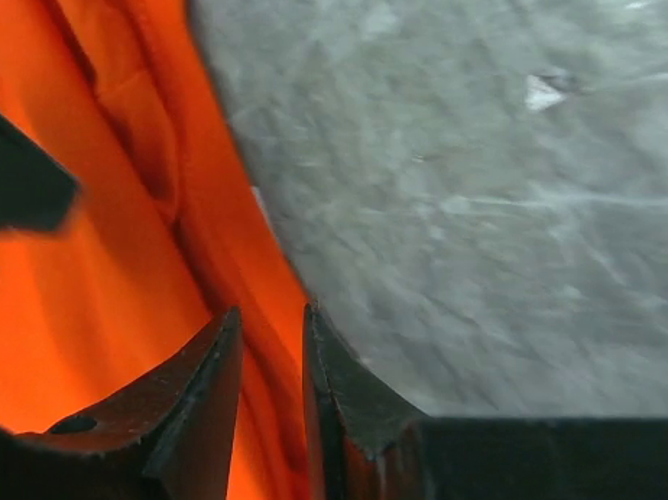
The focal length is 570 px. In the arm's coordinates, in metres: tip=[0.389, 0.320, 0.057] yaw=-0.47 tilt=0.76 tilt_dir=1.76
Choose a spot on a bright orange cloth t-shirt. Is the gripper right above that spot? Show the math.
Bright orange cloth t-shirt: at (74, 41)
Going straight down, the gripper lands at: (337, 277)
Error right in the image ≈ -0.083 m
Error up in the image ≈ 0.072 m
Image right, in the arm's axes = (cos(yaw), sin(yaw)) = (cos(-0.47), sin(-0.47)) = (0.892, -0.453)
Image up, in the arm's axes = (-sin(yaw), cos(yaw)) = (0.453, 0.892)
Move = error right · image right + error up · image up = -0.083 · (0.892, -0.453) + 0.072 · (0.453, 0.892) = (-0.041, 0.102) m
Goal = tip + move = (0.389, 0.320) + (-0.041, 0.102) = (0.348, 0.422) m
Distance to move = √((-0.041)² + 0.102²) = 0.110 m
Lined up (within 0.02 m)? 0.110 ≥ 0.02, so no
